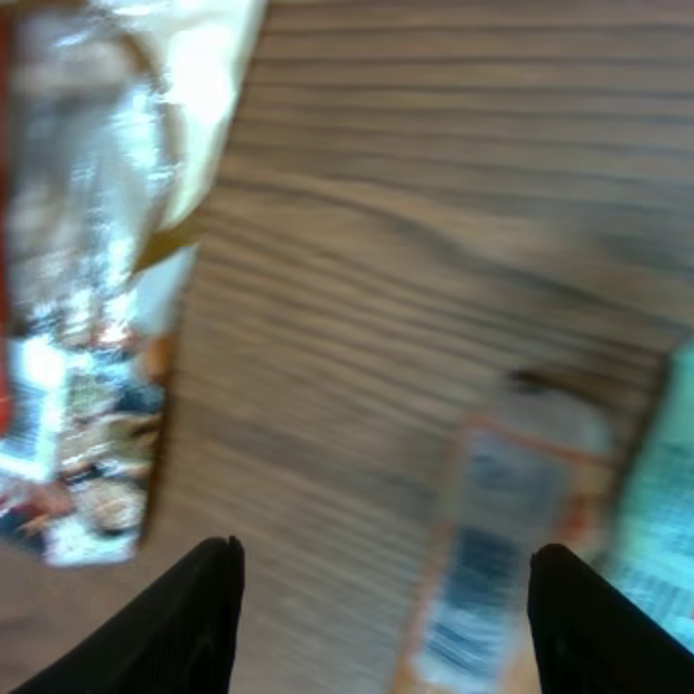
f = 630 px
which way should the gripper go, right or left, to line up with the snack packet at (118,78)?
left
Can you tell me whether the gripper should move up or down in the image to get away from the snack packet at (118,78)?
down
